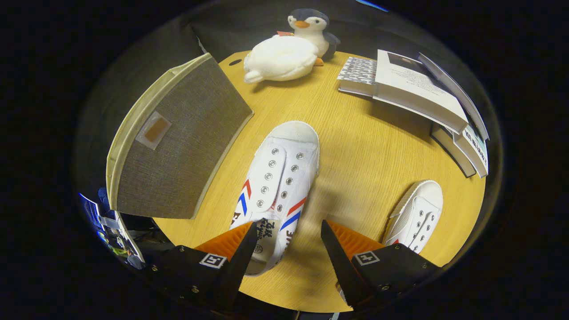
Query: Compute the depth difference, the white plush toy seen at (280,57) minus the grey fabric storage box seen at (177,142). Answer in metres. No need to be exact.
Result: 0.06
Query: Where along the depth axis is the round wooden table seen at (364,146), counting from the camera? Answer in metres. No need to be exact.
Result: 0.21
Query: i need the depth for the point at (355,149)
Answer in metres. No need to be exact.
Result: 0.21
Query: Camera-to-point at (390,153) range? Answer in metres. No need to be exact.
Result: 0.19
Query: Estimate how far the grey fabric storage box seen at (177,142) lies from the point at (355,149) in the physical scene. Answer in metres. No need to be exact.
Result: 0.26
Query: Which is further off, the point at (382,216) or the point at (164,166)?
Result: point at (382,216)
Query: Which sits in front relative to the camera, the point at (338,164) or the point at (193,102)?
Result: point at (193,102)
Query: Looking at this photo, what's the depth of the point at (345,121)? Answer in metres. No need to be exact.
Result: 0.23
